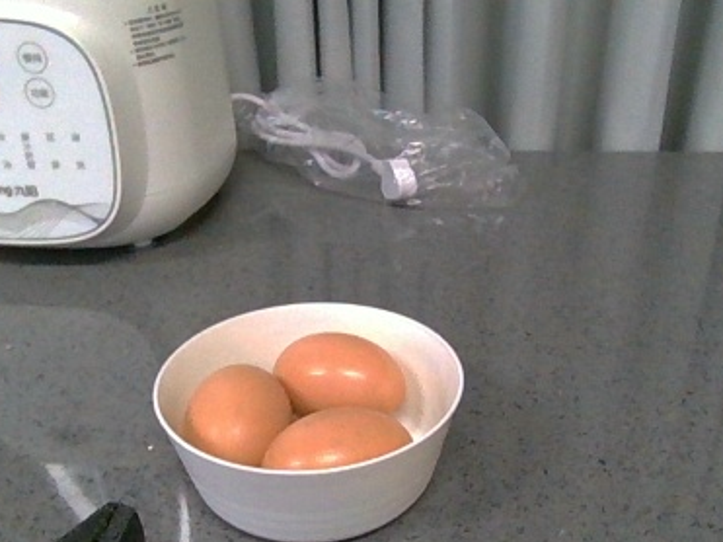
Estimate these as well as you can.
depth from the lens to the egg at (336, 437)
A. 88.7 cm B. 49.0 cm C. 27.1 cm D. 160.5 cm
C. 27.1 cm
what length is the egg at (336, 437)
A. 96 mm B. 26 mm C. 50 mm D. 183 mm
C. 50 mm
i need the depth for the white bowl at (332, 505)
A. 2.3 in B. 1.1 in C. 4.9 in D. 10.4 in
D. 10.4 in
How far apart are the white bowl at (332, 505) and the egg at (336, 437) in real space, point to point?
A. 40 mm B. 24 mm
B. 24 mm
